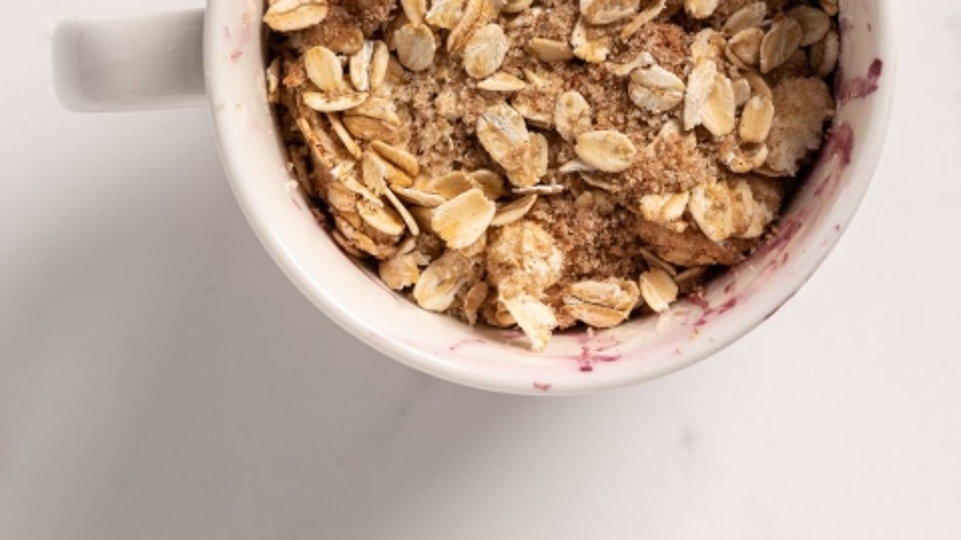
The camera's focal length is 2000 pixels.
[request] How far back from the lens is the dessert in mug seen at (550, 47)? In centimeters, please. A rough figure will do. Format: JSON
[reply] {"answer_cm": 28}
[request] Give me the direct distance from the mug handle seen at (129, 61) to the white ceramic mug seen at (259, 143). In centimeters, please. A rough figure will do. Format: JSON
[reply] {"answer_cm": 2}
